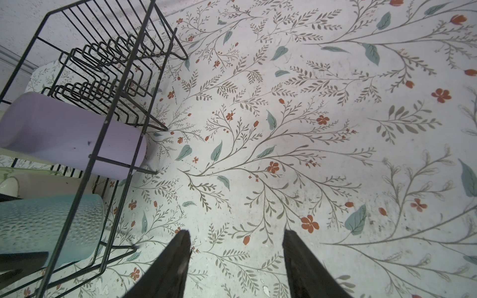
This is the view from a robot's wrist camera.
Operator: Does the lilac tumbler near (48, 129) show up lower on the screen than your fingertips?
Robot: no
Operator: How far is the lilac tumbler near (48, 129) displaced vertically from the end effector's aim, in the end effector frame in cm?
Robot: up: 2.1
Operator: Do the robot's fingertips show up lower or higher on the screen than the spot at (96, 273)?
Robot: higher
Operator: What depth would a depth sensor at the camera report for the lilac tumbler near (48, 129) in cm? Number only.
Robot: 17.7
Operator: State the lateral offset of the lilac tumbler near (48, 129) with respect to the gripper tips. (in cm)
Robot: left: 19.8
